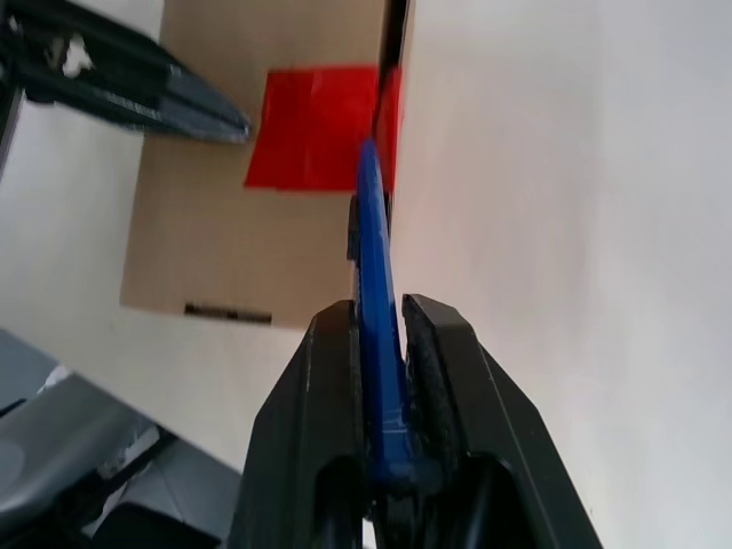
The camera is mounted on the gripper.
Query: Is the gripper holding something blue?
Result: Yes, it is.
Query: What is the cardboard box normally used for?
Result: It is used for storing or shipping things.
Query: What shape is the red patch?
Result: Roughly rectangular
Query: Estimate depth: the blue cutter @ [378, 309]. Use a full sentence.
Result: Seen from the camera, the blue cutter @ [378, 309] lies at a depth of 3.3 inches.
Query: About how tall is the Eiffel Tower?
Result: About 330 metres
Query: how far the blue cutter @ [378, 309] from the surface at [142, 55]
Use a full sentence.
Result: The distance of the blue cutter @ [378, 309] from the surface at [142, 55] is about 4.4 inches.
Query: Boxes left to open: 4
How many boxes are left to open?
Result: 4 boxes
